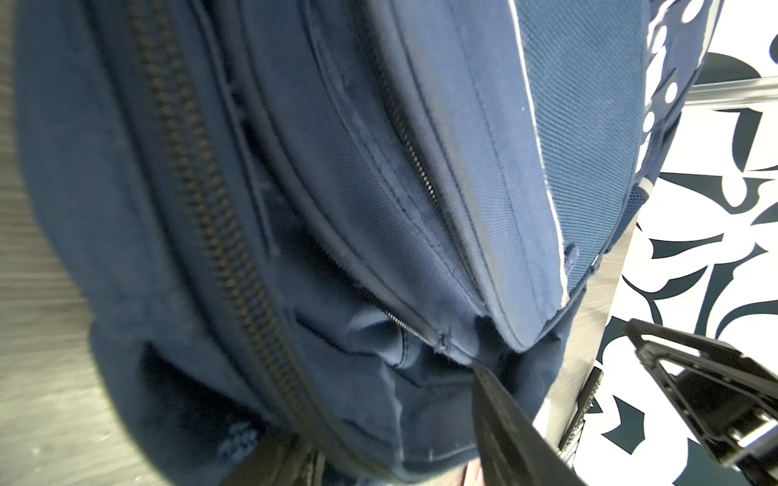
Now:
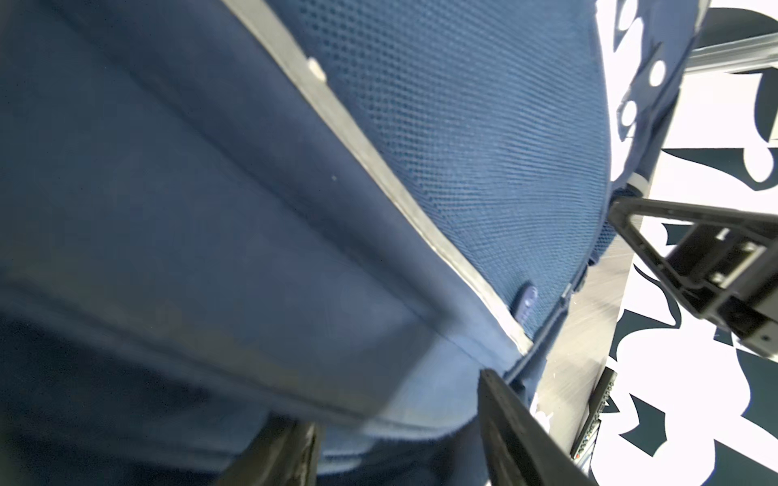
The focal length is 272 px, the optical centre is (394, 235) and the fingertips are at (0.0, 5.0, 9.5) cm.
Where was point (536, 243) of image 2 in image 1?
[582, 212]
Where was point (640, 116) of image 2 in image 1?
[655, 125]
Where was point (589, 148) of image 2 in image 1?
[627, 139]
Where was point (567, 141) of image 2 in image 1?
[616, 129]
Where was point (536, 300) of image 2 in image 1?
[575, 259]
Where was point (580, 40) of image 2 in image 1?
[635, 53]
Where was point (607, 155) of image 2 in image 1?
[636, 148]
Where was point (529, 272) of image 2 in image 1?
[574, 235]
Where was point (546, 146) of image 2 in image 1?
[604, 129]
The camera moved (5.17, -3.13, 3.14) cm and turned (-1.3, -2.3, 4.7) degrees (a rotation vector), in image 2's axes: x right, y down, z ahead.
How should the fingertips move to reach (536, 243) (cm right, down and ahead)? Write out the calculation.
Same point in image 1: (582, 212)
Lens distortion: small
Corrected for the turn = (582, 212) rotated by (1.3, 2.3, -4.7) degrees = (596, 189)
Disparity in x = 596 - 536 = 60 px
Pixels from centre = 596 - 394 = 202 px
Depth = (focal length * move right - pixels from centre * move ahead) / disparity = (272 * 5.17 - 202 * 3.14) / 60 = (1406.24 - 634.28) / 60 = 771.96 / 60 = 12.9 cm
Right of the camera = (x - centre x) * depth / focal length = (536 - 394) * 12.9 / 272 = 6.7 cm
Down from the camera = (y - centre y) * depth / focal length = (243 - 235) * 12.9 / 272 = 0.4 cm
Offset = (right, down, depth) - fingertips = (6.7, 0.4, 12.9) - (0.0, 5.0, 9.5) = (6.7, -4.6, 3.4) cm
Between the fingers? no
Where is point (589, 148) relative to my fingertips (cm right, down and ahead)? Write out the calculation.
Same point in image 1: (627, 139)
Lens distortion: small
Corrected for the turn = (627, 139) rotated by (1.3, 2.3, -4.7) degrees = (639, 108)
Disparity in x = 639 - 589 = 50 px
Pixels from centre = 639 - 394 = 245 px
Depth = (focal length * move right - pixels from centre * move ahead) / disparity = (272 * 5.17 - 245 * 3.14) / 50 = (1406.24 - 769.3) / 50 = 636.94 / 50 = 12.7 cm
Right of the camera: about 9.1 cm
Down from the camera: about -3.8 cm
Offset = (right, down, depth) - fingertips = (9.1, -3.8, 12.7) - (0.0, 5.0, 9.5) = (9.1, -8.8, 3.2) cm
Between the fingers? no
